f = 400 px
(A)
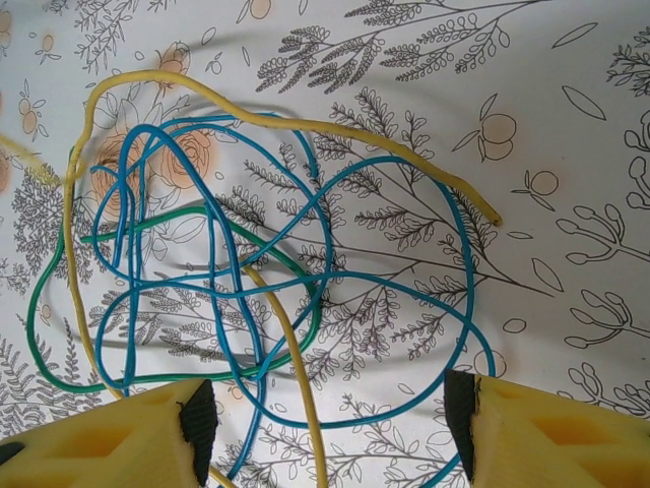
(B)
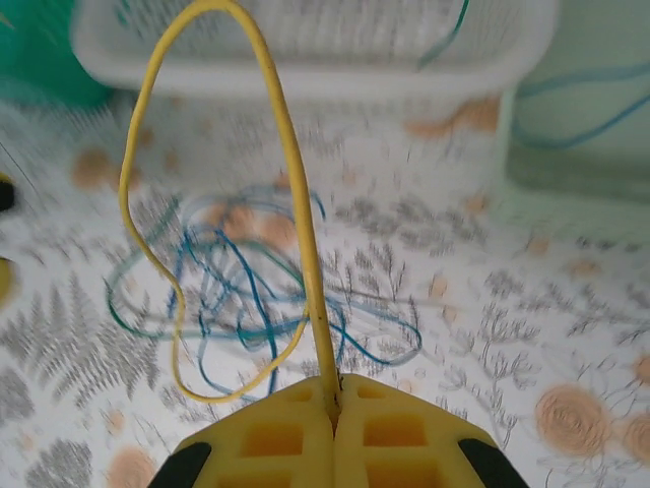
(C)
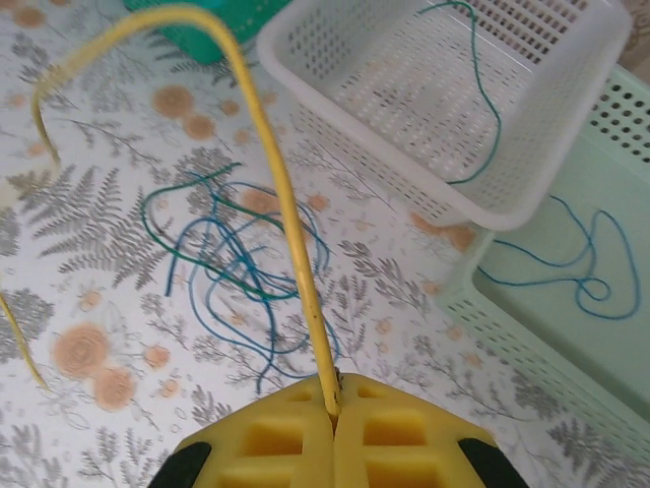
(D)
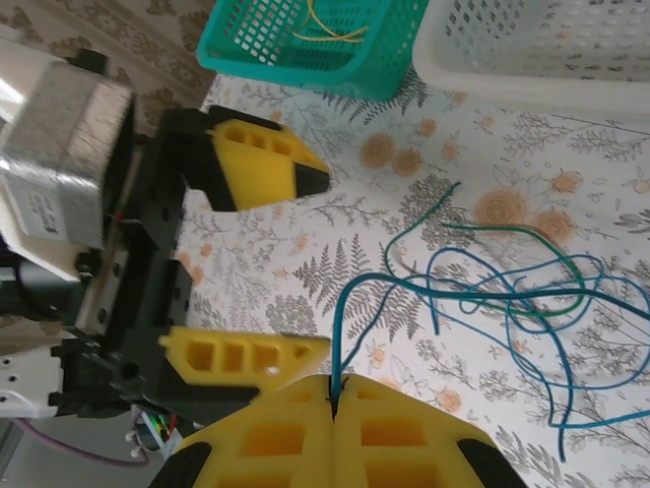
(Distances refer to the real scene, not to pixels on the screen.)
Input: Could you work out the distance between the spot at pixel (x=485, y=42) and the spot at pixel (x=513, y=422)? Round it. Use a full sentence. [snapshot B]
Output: The distance of the spot at pixel (x=485, y=42) from the spot at pixel (x=513, y=422) is about 9 inches.
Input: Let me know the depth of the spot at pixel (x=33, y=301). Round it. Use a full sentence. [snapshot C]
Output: The photo places the spot at pixel (x=33, y=301) at a depth of 12 inches.
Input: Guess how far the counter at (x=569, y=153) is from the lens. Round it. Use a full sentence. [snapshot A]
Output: From where the picture was taken, the counter at (x=569, y=153) is about 4 inches away.
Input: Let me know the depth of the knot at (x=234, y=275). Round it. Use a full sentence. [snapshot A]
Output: From the lens, the knot at (x=234, y=275) is about 6 inches away.
